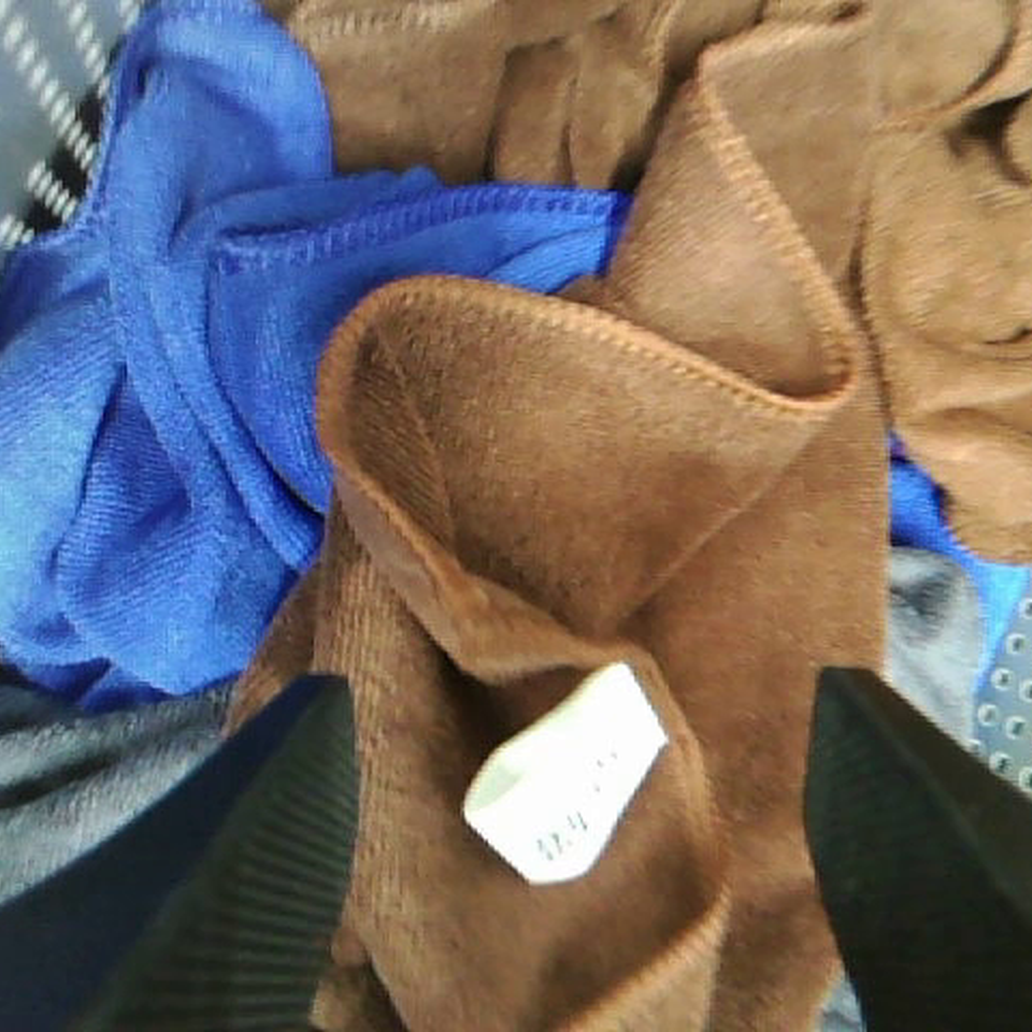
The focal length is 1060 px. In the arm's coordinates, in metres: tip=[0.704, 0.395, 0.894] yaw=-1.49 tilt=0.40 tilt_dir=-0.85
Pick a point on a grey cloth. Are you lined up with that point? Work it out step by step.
Grey cloth: pixel (24, 753)
Going straight down, the gripper lands at: (495, 656)
Gap right in the picture ≈ -0.067 m
Gap up in the picture ≈ -0.025 m
Picture right, in the arm's axes = (cos(yaw), sin(yaw)) = (cos(-1.49), sin(-1.49)) = (0.081, -0.997)
Picture up, in the arm's axes = (-sin(yaw), cos(yaw)) = (0.997, 0.081)
Move = gap right · picture right + gap up · picture up = -0.067 · (0.081, -0.997) + (-0.025) · (0.997, 0.081) = (-0.030, 0.065) m
New position = tip + move = (0.704, 0.395) + (-0.030, 0.065) = (0.674, 0.460) m
Distance to move = √((-0.030)² + 0.065²) = 0.072 m
Lined up (within 0.02 m)? 0.072 ≥ 0.02, so no
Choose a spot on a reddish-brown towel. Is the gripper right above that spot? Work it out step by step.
Reddish-brown towel: pixel (648, 454)
Going straight down, the gripper lands at: (495, 656)
Gap right in the picture ≈ 0.039 m
Gap up in the picture ≈ 0.025 m
Picture right, in the arm's axes = (cos(yaw), sin(yaw)) = (cos(-1.49), sin(-1.49)) = (0.081, -0.997)
Picture up, in the arm's axes = (-sin(yaw), cos(yaw)) = (0.997, 0.081)
Move = gap right · picture right + gap up · picture up = 0.039 · (0.081, -0.997) + 0.025 · (0.997, 0.081) = (0.028, -0.037) m
New position = tip + move = (0.704, 0.395) + (0.028, -0.037) = (0.732, 0.358) m
Distance to move = √(0.028² + (-0.037)²) = 0.046 m
Lined up (within 0.02 m)? 0.046 ≥ 0.02, so no
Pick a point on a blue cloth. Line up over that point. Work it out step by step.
Blue cloth: pixel (134, 433)
Going straight down, the gripper lands at: (495, 656)
Gap right in the picture ≈ -0.050 m
Gap up in the picture ≈ 0.028 m
Picture right, in the arm's axes = (cos(yaw), sin(yaw)) = (cos(-1.49), sin(-1.49)) = (0.081, -0.997)
Picture up, in the arm's axes = (-sin(yaw), cos(yaw)) = (0.997, 0.081)
Move = gap right · picture right + gap up · picture up = -0.050 · (0.081, -0.997) + 0.028 · (0.997, 0.081) = (0.024, 0.052) m
New position = tip + move = (0.704, 0.395) + (0.024, 0.052) = (0.728, 0.447) m
Distance to move = √(0.024² + 0.052²) = 0.057 m
Lined up before the move (within 0.02 m)? 0.057 ≥ 0.02, so no
